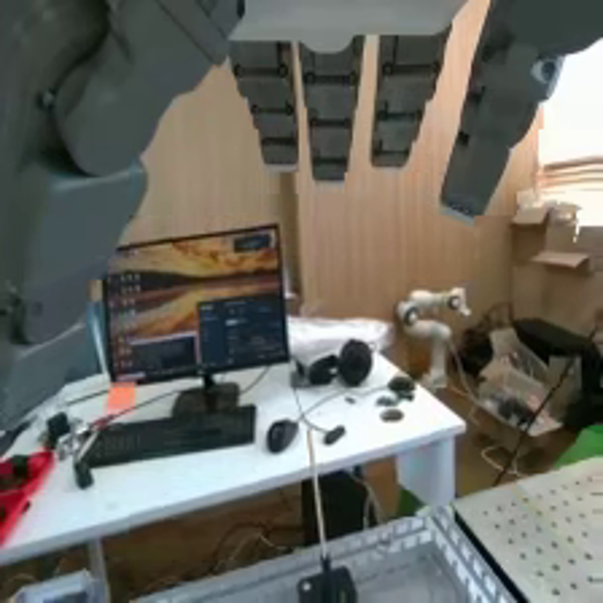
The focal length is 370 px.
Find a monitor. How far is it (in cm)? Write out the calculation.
Position in the image: (205, 305)
Edge pixels: (107, 313), (284, 300)
Size in the image = √((284 − 107)² + (313 − 300)²) = 177 px
Actual size ≈ 53.2 cm
Depth = focal length × actual size ÷ size in the image = 370 × 53.2 ÷ 177 = 111.2 cm
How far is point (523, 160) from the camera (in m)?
3.15
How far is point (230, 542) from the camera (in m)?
1.71
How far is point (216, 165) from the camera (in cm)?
272.3
